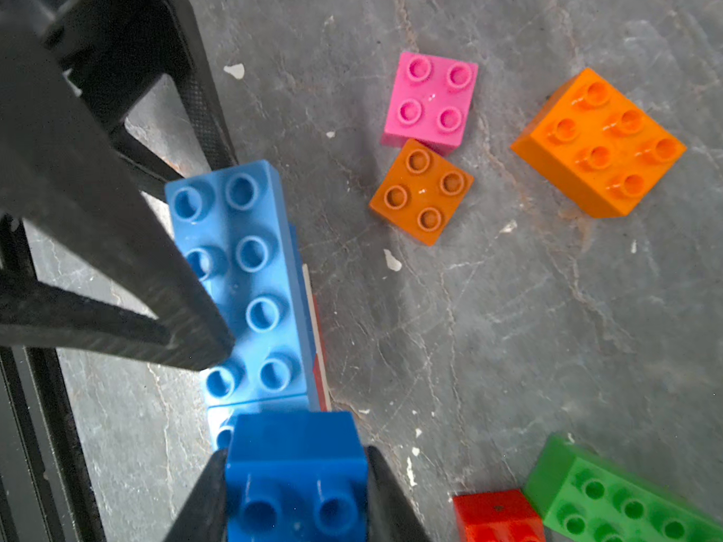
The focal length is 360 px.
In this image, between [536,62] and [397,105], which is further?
[536,62]

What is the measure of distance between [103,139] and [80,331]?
0.045 m

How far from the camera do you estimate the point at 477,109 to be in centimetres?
17.5

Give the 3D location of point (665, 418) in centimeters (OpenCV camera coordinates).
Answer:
(13.3, 6.2, 19.1)

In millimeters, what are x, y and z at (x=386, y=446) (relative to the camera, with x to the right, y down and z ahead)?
(11, 81, 185)

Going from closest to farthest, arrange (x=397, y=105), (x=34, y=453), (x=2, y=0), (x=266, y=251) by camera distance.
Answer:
1. (x=2, y=0)
2. (x=266, y=251)
3. (x=397, y=105)
4. (x=34, y=453)

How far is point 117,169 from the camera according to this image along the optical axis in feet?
0.185

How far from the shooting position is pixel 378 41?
0.169 meters

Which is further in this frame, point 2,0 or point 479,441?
point 479,441

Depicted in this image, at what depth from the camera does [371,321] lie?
0.588 feet

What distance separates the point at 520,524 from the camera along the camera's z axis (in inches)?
6.77

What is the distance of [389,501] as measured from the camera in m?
0.076

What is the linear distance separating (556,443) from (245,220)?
0.172 m

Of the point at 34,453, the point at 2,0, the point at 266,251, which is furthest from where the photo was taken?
the point at 34,453

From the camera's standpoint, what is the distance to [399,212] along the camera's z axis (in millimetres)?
157

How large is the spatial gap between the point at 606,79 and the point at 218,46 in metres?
0.177

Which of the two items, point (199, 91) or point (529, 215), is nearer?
point (199, 91)

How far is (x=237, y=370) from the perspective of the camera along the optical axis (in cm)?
9.9

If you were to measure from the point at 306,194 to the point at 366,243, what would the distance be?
0.121 feet

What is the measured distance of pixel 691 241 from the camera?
7.30 inches

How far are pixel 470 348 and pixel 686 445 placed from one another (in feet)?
0.331

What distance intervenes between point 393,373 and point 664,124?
15.6 centimetres

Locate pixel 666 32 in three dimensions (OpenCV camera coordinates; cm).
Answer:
(12.7, -9.5, 17.8)
